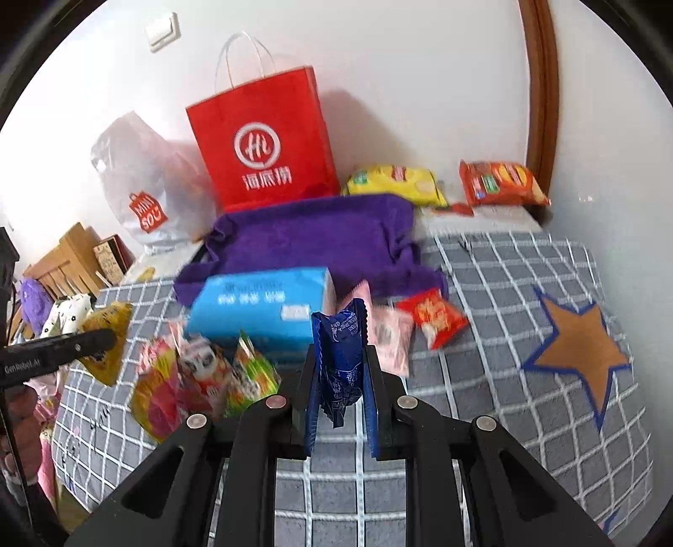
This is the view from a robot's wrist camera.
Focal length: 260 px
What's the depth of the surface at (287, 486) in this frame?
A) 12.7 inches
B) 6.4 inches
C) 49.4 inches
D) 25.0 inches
B
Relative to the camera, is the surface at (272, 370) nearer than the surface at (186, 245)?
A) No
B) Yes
B
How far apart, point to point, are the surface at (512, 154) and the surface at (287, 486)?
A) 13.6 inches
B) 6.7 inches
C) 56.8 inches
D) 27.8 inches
D
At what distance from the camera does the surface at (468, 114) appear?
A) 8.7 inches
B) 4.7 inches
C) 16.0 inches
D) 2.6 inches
C
